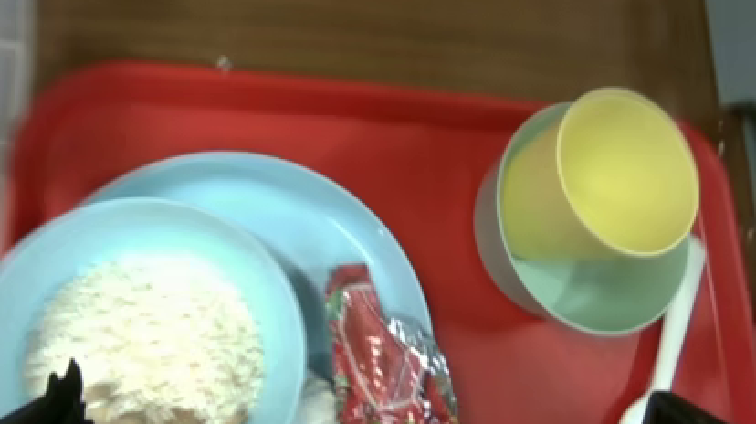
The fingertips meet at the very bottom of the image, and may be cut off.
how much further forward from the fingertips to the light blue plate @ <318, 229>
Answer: Approximately 7.4 inches.
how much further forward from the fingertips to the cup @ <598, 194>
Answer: Approximately 6.8 inches.
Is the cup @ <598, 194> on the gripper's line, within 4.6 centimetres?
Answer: no
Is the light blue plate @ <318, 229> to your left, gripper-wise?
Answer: yes
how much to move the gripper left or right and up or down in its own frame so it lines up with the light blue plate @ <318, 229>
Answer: 0.9 inches left / 2.5 inches down.
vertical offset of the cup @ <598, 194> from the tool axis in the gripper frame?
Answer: 1.5 inches down.
